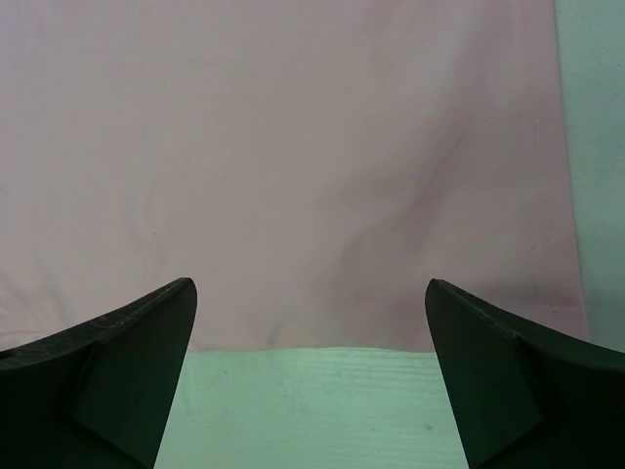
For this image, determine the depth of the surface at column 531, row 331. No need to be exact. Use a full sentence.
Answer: The surface at column 531, row 331 is at a depth of 9 cm.
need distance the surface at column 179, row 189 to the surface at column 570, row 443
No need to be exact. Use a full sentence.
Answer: The direct distance between the surface at column 179, row 189 and the surface at column 570, row 443 works out to 29 cm.
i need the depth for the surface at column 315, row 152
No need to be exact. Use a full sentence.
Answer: The surface at column 315, row 152 appears at a camera distance of 25 cm.
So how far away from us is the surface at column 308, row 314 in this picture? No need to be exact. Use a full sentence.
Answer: The depth of the surface at column 308, row 314 is 25 cm.
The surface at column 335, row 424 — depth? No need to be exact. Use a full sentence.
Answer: The camera sees the surface at column 335, row 424 at a depth of 25 cm.
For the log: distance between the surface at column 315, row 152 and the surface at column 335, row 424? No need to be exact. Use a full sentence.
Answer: Measured point to point, the surface at column 315, row 152 and the surface at column 335, row 424 are 18 cm apart.
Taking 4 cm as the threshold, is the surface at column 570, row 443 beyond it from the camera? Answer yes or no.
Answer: yes
